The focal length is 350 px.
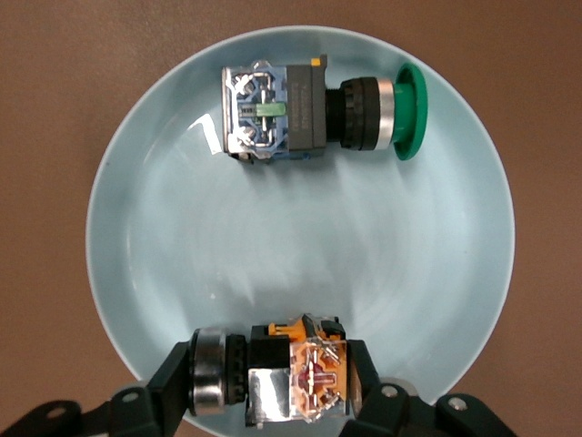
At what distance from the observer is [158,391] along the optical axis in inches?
4.64

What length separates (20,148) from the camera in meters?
0.160

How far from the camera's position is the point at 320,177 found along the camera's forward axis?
166mm

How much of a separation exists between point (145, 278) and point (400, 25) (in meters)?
0.167

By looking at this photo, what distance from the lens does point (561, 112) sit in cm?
16.9

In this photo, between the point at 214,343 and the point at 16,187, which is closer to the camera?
the point at 214,343

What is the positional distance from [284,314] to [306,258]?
0.098 feet

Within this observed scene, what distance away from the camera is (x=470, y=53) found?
0.164 metres

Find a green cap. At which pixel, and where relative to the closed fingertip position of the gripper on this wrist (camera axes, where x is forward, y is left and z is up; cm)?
(412, 111), offset (-2.8, -5.6, 10.5)

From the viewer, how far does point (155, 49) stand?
0.519ft

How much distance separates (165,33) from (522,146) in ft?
0.578

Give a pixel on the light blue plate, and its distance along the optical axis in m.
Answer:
(300, 255), 0.170 m

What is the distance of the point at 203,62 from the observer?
142mm

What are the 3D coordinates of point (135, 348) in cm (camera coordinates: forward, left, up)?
(15.6, 7.0, -5.6)

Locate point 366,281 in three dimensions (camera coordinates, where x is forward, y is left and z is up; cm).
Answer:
(17.3, -3.6, -2.9)

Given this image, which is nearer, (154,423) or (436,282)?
(154,423)

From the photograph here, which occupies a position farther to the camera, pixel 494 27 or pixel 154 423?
pixel 494 27

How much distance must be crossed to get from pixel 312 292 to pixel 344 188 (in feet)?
0.172

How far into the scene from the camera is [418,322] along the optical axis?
0.577 ft

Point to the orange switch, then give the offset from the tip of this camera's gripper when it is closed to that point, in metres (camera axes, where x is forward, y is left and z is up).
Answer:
(294, 379), offset (-0.029, -0.010, 0.002)
